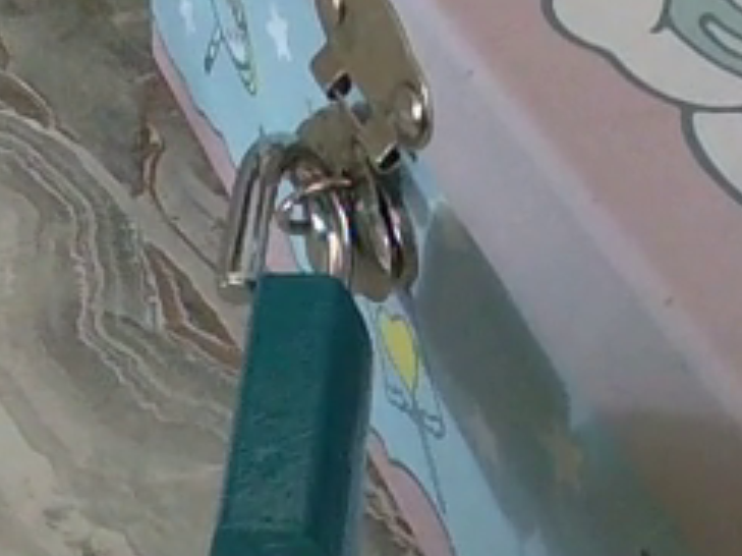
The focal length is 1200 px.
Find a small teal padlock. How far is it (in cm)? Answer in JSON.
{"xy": [291, 496], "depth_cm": 9.1}
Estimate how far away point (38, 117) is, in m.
0.194
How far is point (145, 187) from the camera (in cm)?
18.5
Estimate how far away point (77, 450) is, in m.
0.156
